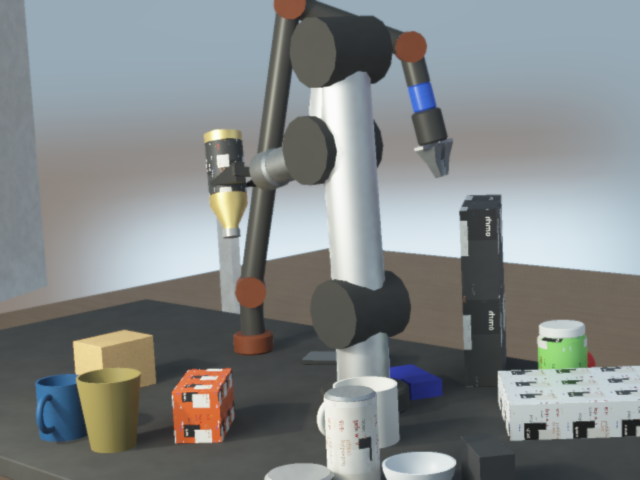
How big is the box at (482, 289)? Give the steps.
Physical span: about 32.1 cm
Edges: (480, 195), (486, 386)
Span in the image = sqrt((486 - 480)^2 + (386 - 195)^2) = 191 px
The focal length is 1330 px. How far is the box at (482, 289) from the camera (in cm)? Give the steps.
Distance = focal length * physical span / span in the image = 1330 * 32.1 / 191 = 223.5 cm
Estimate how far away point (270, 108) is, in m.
2.380
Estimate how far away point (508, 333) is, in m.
5.726
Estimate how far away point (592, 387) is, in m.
1.893
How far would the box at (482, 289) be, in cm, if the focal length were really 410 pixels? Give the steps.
Distance = focal length * physical span / span in the image = 410 * 32.1 / 191 = 68.9 cm
